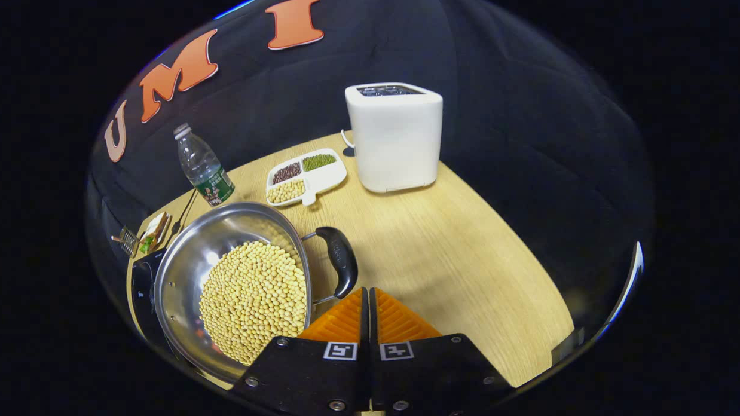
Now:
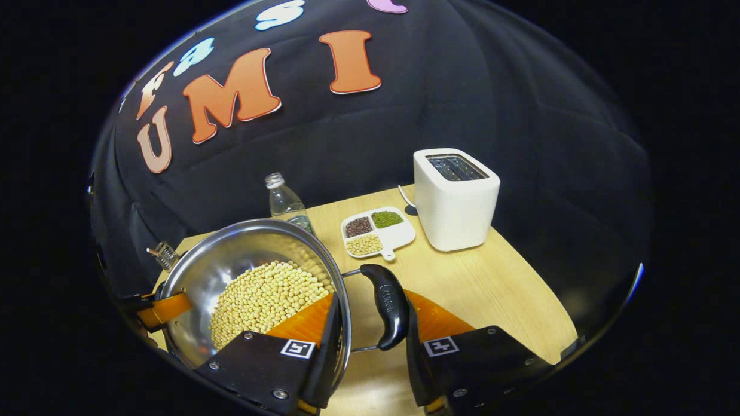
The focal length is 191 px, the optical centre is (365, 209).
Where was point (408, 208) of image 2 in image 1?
[346, 150]
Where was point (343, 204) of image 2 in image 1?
[281, 154]
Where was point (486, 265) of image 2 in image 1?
[437, 212]
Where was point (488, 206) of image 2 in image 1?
[430, 130]
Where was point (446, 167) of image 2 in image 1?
[376, 93]
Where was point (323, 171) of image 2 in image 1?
[260, 125]
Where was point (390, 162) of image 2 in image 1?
[334, 110]
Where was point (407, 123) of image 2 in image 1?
[351, 68]
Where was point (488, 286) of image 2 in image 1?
[440, 238]
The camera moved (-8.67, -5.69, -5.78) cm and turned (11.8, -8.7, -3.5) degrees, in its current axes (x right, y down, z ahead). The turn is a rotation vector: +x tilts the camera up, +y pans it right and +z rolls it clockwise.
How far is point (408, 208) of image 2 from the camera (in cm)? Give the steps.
In image 1: (346, 150)
Lens distortion: too large to triangulate
Estimated depth ~ 49.2 cm
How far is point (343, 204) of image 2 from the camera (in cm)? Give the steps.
In image 1: (281, 154)
Lens distortion: too large to triangulate
Estimated depth ~ 57.9 cm
